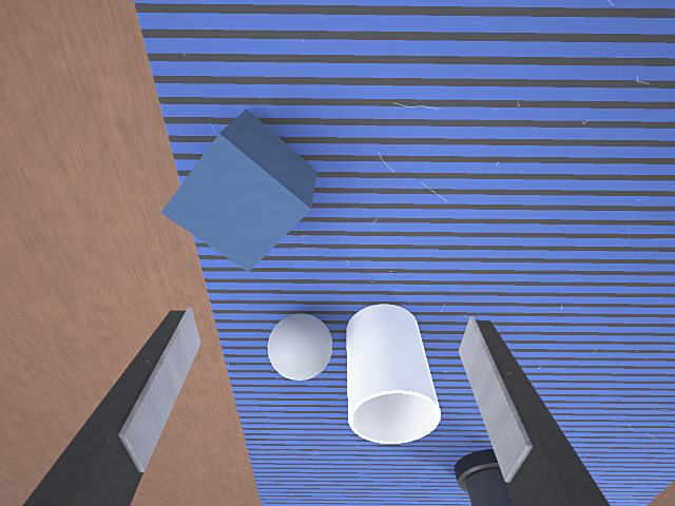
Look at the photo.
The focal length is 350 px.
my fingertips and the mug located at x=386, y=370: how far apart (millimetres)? approx. 160 millimetres
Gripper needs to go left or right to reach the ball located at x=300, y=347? left
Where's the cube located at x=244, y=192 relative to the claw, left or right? left
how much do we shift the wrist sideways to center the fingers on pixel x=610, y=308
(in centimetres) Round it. 25 centimetres right
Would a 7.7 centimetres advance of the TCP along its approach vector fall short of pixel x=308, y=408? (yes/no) yes
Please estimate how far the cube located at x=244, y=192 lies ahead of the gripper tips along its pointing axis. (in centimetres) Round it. approx. 10 centimetres
